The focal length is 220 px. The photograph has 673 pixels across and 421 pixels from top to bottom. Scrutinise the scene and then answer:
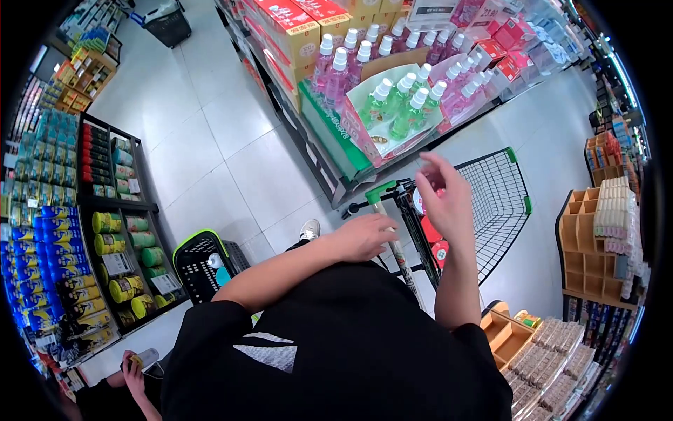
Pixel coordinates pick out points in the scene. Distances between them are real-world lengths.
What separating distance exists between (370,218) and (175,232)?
1.58m

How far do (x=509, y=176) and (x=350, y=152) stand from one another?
91.4 centimetres

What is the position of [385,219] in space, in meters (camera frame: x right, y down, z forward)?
(0.119, 0.014, 0.429)

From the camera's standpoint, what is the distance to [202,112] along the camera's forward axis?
1387 millimetres

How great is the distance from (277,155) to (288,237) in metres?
0.56

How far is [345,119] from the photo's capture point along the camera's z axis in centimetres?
40.3

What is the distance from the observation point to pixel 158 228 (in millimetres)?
1261

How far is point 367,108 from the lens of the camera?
14.71 inches

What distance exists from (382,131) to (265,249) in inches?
46.08

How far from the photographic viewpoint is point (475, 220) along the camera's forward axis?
97.1 centimetres

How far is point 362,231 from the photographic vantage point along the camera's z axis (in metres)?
0.40

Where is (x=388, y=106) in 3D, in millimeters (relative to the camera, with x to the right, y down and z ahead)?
(125, -219, 393)

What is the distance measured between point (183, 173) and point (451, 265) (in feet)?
5.82

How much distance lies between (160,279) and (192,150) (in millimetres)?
1007

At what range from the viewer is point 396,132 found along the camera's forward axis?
0.42 meters

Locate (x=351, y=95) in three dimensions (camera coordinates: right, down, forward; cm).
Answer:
(4.3, -20.9, 34.4)

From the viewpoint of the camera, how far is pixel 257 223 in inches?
54.54

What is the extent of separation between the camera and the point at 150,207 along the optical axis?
1.27 m
